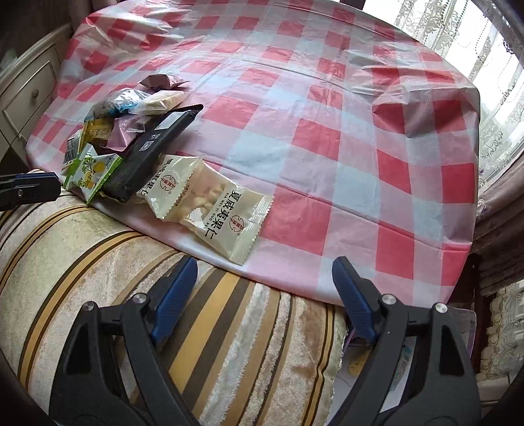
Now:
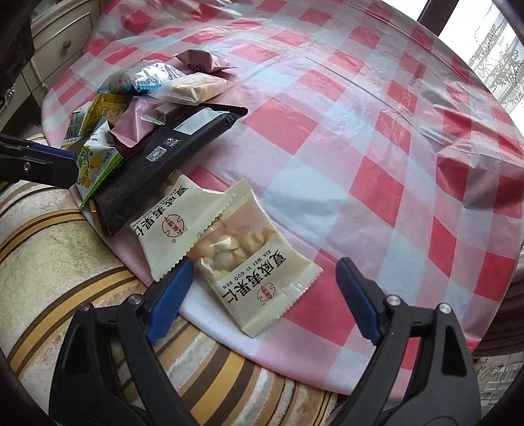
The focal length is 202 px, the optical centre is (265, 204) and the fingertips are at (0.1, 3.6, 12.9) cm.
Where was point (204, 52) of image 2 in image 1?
[162, 74]
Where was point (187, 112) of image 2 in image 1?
[159, 119]
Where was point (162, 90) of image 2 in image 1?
[139, 107]
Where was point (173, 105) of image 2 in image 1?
[148, 116]
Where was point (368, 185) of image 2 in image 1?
[307, 136]
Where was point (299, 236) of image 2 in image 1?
[258, 178]
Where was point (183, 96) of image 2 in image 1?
[155, 107]
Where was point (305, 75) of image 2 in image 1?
[244, 73]
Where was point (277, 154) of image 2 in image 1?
[231, 131]
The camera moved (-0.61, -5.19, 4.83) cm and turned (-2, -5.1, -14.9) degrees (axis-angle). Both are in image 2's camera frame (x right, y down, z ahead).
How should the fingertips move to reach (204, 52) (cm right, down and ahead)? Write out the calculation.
Same point in image 1: (162, 74)
Lens distortion: too large to triangulate
Depth by eye ≈ 18.2 cm
Right of the camera ≈ -7.2 cm
Down from the camera ≈ -18.0 cm
Offset = (right, down, depth) - fingertips = (-7.2, -18.0, 18.2) - (0.1, 3.6, 12.9) = (-7.3, -21.6, 5.3) cm
Is that point where the fingertips would close? no
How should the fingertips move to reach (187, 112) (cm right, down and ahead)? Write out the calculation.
Same point in image 1: (159, 119)
Lens distortion: too large to triangulate
Depth by eye ≈ 14.7 cm
Right of the camera ≈ -6.5 cm
Down from the camera ≈ -7.6 cm
Offset = (right, down, depth) - fingertips = (-6.5, -7.6, 14.7) - (0.1, 3.6, 12.9) = (-6.6, -11.2, 1.8) cm
Is that point where the fingertips would close? no
